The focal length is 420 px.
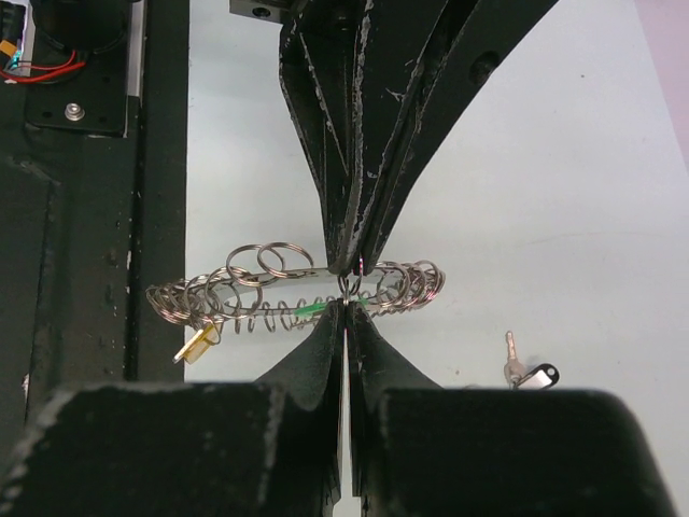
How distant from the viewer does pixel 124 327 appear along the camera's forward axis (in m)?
0.324

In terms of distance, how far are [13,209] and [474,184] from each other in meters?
0.431

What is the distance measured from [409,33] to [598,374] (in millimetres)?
483

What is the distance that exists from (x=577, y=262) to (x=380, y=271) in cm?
40.9

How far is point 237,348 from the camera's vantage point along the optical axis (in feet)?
1.141

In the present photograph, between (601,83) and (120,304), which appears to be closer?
(120,304)

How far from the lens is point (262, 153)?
0.400 meters

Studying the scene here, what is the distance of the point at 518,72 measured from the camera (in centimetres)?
55.1

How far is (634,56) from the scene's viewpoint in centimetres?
64.9

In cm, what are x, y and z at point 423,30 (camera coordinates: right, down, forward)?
(1.8, -5.5, 10.0)

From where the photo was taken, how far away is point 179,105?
0.387m

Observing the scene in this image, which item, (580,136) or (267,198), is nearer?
(267,198)

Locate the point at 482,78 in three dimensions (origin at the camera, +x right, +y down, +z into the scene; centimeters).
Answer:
(3.7, -5.0, 11.5)

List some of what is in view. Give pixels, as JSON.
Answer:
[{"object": "hanging key", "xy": [197, 345]}, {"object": "keyring", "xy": [415, 282]}]

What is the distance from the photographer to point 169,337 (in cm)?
33.5

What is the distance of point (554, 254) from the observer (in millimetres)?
489

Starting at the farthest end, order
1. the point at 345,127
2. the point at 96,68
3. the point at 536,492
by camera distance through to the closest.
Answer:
the point at 96,68, the point at 345,127, the point at 536,492

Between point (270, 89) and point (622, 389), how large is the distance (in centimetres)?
50.3
